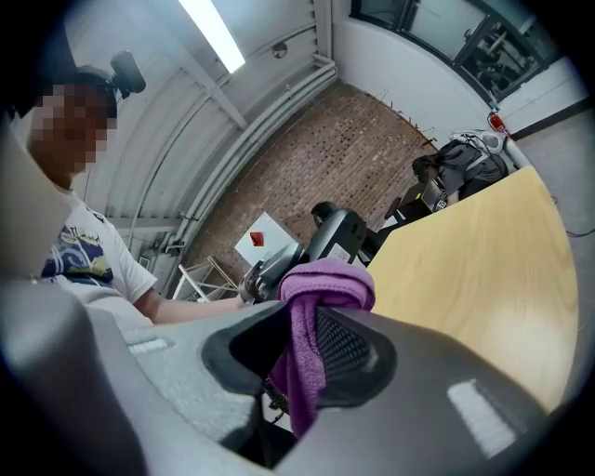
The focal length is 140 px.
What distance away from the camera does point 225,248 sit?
211.9cm

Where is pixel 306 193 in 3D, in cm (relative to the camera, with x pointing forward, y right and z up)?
(188.7, 7.9, 58.4)

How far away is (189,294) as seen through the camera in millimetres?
2043

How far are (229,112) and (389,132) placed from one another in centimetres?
222.1

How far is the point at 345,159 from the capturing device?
5.808 ft

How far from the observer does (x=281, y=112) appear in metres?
1.584

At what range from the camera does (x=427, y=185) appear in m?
1.089

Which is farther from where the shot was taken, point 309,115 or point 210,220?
point 210,220

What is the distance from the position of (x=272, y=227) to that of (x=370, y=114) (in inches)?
89.83

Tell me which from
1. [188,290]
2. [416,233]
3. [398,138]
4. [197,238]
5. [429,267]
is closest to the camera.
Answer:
[429,267]

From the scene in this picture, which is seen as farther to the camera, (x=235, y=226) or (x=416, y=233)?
(x=235, y=226)

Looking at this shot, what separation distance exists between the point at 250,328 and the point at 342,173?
2.044 metres

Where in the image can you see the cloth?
[322,289]

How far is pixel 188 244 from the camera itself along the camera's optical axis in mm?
2195

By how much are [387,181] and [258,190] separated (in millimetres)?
1848

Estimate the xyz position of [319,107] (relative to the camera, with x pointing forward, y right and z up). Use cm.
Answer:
(175.8, 29.7, 204.8)

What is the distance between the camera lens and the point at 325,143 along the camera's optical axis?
5.876 feet

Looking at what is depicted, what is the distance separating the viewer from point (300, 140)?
1.840m
